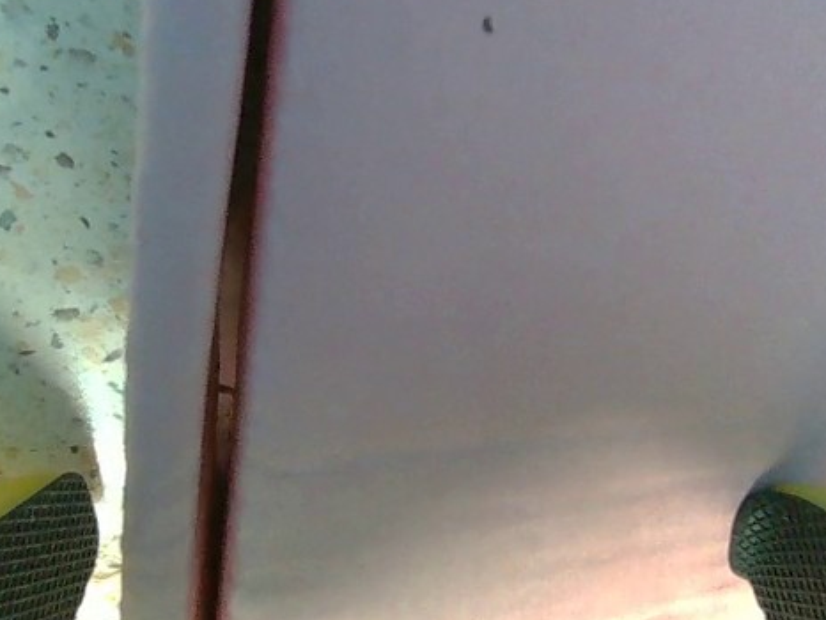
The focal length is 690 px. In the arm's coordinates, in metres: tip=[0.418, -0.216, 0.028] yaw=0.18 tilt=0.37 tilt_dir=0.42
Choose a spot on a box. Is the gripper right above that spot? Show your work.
Box: pixel (555, 279)
Where the gripper would land: (405, 479)
Error right in the image ≈ 0.023 m
Error up in the image ≈ 0.027 m
Image right, in the arm's axes = (cos(yaw), sin(yaw)) = (cos(0.18), sin(0.18)) = (0.984, 0.179)
Image up, in the arm's axes = (-sin(yaw), cos(yaw)) = (-0.179, 0.984)
Move = error right × image right + error up × image up = 0.023 × (0.984, 0.179) + 0.027 × (-0.179, 0.984) = (0.018, 0.031) m
Target = tip + move = (0.418, -0.216) + (0.018, 0.031) = (0.436, -0.185) m
Length of the move = √(0.018² + 0.031²) = 0.036 m
Lined up (within 0.02 m)? 0.036 ≥ 0.02, so no
